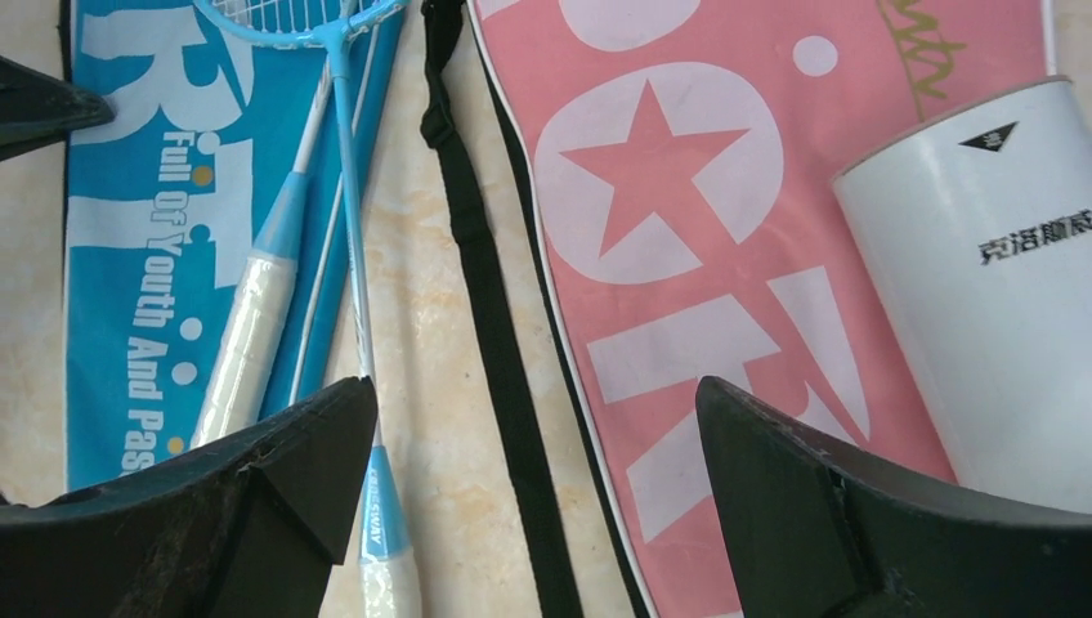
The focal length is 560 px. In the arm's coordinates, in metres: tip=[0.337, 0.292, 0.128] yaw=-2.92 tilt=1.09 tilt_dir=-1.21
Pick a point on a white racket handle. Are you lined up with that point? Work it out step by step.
White racket handle: at (247, 341)
Spot straight below the gripper: (590, 403)
Offset right in the image ≈ -0.173 m
Offset up in the image ≈ 0.031 m
Image right, in the arm's axes = (cos(yaw), sin(yaw)) = (cos(-2.92), sin(-2.92)) = (-0.976, -0.220)
Image up, in the arm's axes = (-sin(yaw), cos(yaw)) = (0.220, -0.976)
Move = offset right × image right + offset up × image up = -0.173 × (-0.976, -0.220) + 0.031 × (0.220, -0.976) = (0.176, 0.008) m
Goal = tip + move = (0.337, 0.292) + (0.176, 0.008) = (0.513, 0.300) m
Distance to move = √(0.176² + 0.008²) = 0.176 m
Lined up (within 0.02 m)? 0.176 ≥ 0.02, so no
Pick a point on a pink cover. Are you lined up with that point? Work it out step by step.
Pink cover: at (696, 106)
Spot straight below the gripper: (590, 403)
Offset right in the image ≈ 0.049 m
Offset up in the image ≈ 0.120 m
Image right, in the arm's axes = (cos(yaw), sin(yaw)) = (cos(-2.92), sin(-2.92)) = (-0.976, -0.220)
Image up, in the arm's axes = (-sin(yaw), cos(yaw)) = (0.220, -0.976)
Move = offset right × image right + offset up × image up = 0.049 × (-0.976, -0.220) + 0.120 × (0.220, -0.976) = (-0.021, -0.128) m
Goal = tip + move = (0.337, 0.292) + (-0.021, -0.128) = (0.316, 0.164) m
Distance to move = √((-0.021)² + (-0.128)²) = 0.130 m
Lined up (within 0.02 m)? 0.130 ≥ 0.02, so no
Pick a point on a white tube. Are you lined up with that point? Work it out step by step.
White tube: at (969, 200)
Spot straight below the gripper: (590, 403)
Offset right in the image ≈ 0.117 m
Offset up in the image ≈ 0.052 m
Image right, in the arm's axes = (cos(yaw), sin(yaw)) = (cos(-2.92), sin(-2.92)) = (-0.976, -0.220)
Image up, in the arm's axes = (-sin(yaw), cos(yaw)) = (0.220, -0.976)
Move = offset right × image right + offset up × image up = 0.117 × (-0.976, -0.220) + 0.052 × (0.220, -0.976) = (-0.103, -0.076) m
Goal = tip + move = (0.337, 0.292) + (-0.103, -0.076) = (0.234, 0.216) m
Distance to move = √((-0.103)² + (-0.076)²) = 0.128 m
Lined up (within 0.02 m)? 0.128 ≥ 0.02, so no
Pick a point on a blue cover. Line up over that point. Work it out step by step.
Blue cover: at (175, 170)
Spot straight below the gripper: (590, 403)
Offset right in the image ≈ -0.237 m
Offset up in the image ≈ 0.131 m
Image right, in the arm's axes = (cos(yaw), sin(yaw)) = (cos(-2.92), sin(-2.92)) = (-0.976, -0.220)
Image up, in the arm's axes = (-sin(yaw), cos(yaw)) = (0.220, -0.976)
Move = offset right × image right + offset up × image up = -0.237 × (-0.976, -0.220) + 0.131 × (0.220, -0.976) = (0.260, -0.076) m
Goal = tip + move = (0.337, 0.292) + (0.260, -0.076) = (0.597, 0.216) m
Distance to move = √(0.260² + (-0.076)²) = 0.271 m
Lined up before moving (within 0.02 m)? 0.271 ≥ 0.02, so no
